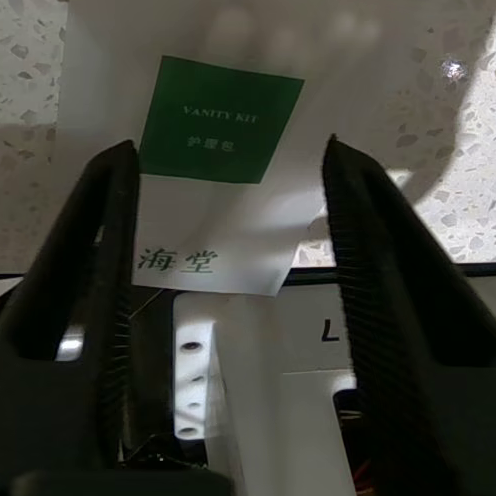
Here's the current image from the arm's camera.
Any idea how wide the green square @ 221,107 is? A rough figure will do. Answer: 31 mm
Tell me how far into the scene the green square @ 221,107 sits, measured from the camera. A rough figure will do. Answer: 142 mm
